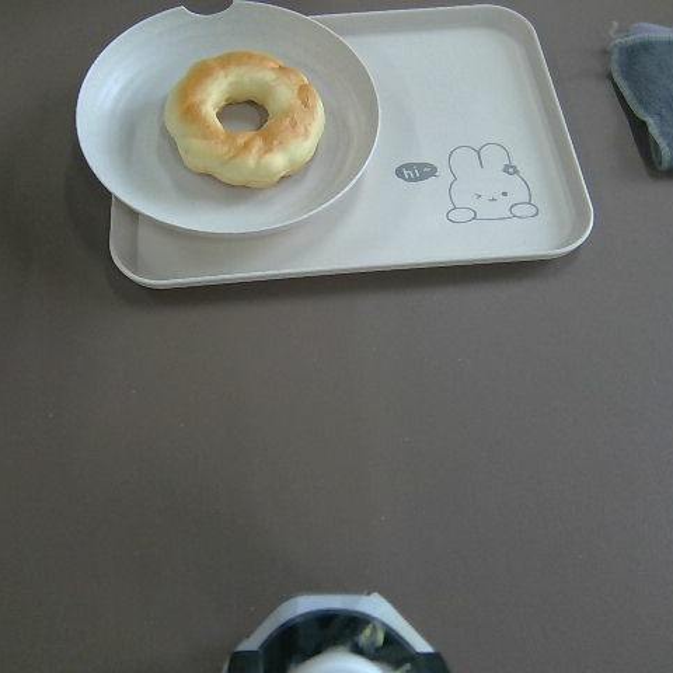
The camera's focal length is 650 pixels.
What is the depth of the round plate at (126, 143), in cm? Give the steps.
Real span ≈ 19.8 cm
Edges: (77, 133), (377, 104)
Span in pixels = √((377 - 77)² + (133 - 104)²) = 301 px
Depth = focal length · real span / span in pixels = 650 · 19.8 / 301 = 42.8 cm
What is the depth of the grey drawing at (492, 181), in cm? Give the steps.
Real span ≈ 4.9 cm
Edges: (451, 184), (523, 179)
Span in pixels = √((523 - 451)² + (184 - 179)²) = 72 px
Depth = focal length · real span / span in pixels = 650 · 4.9 / 72 = 44.2 cm
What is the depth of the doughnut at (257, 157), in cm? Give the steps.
Real span ≈ 10.2 cm
Edges: (171, 91), (316, 145)
Span in pixels = √((316 - 171)² + (145 - 91)²) = 155 px
Depth = focal length · real span / span in pixels = 650 · 10.2 / 155 = 42.8 cm
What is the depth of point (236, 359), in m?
0.389
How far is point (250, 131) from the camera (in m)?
0.448
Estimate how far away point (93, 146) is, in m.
0.422
